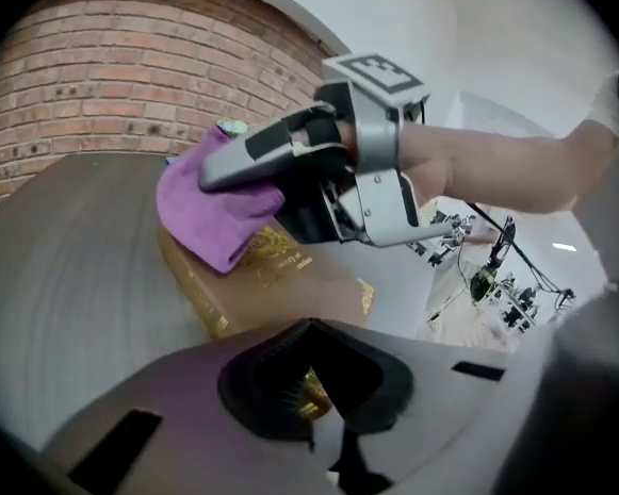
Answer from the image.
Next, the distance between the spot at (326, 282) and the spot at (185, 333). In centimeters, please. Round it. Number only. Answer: 14
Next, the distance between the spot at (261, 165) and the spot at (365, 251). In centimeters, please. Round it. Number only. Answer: 35
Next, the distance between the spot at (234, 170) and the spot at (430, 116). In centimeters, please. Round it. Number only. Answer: 164
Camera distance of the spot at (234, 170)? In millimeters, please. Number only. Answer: 106
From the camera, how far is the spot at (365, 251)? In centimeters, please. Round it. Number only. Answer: 40
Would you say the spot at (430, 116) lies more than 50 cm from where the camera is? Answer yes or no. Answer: Yes.
